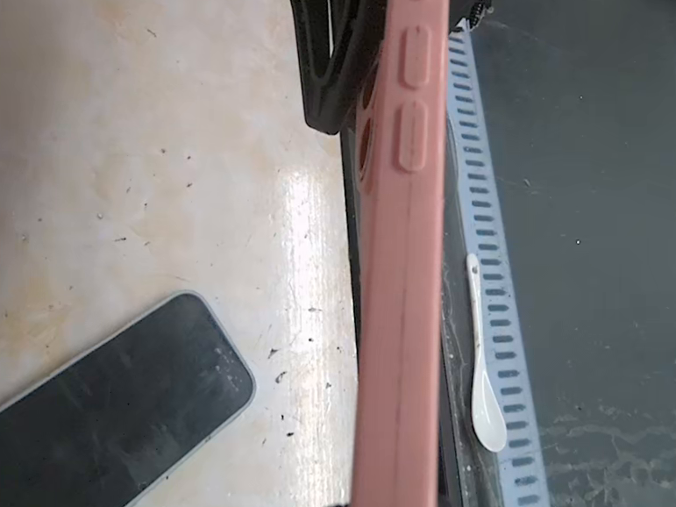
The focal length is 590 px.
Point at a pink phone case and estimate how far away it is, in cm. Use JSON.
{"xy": [403, 103], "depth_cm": 8.5}
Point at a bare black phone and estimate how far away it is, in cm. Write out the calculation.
Pixel: (59, 460)
Endpoints: (42, 382), (129, 505)
Span in pixels = sqrt((129 - 42)^2 + (505 - 382)^2) = 151 px
Real span ≈ 7.2 cm
Distance from the camera = focal length * real span / span in pixels = 590 * 7.2 / 151 = 28.1 cm
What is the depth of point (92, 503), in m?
0.29
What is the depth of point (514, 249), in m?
0.46
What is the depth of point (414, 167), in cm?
8.2
